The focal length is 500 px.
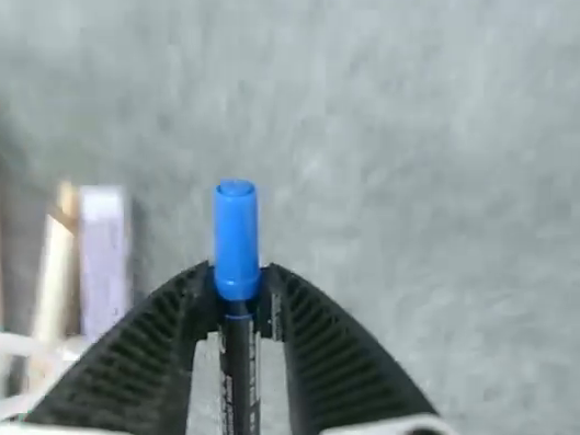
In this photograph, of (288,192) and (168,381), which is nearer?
(168,381)

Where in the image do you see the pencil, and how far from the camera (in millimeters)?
(54, 275), 190 millimeters

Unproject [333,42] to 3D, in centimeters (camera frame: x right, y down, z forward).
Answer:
(1.6, -6.5, 18.6)

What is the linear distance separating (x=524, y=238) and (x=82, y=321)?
0.177 meters

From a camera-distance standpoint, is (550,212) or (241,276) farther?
(550,212)

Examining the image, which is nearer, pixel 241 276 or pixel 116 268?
pixel 241 276

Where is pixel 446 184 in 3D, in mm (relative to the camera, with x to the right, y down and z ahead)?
(60, -13, 195)

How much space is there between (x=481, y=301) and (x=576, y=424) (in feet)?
0.225

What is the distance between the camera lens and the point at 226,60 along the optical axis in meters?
0.185

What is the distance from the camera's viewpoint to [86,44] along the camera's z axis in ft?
0.597

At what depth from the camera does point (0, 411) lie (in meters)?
0.194

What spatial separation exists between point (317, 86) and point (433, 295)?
0.094m

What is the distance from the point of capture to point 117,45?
182 mm

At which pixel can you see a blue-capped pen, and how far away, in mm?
[236,226], 122 mm

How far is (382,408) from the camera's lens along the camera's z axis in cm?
8.6

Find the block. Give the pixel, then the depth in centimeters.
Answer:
[103,248], 19.0 centimeters

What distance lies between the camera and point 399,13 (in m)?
0.186

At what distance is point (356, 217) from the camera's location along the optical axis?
19.6cm

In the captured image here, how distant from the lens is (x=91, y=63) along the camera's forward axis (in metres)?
0.183

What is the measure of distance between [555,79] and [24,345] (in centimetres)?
22.7
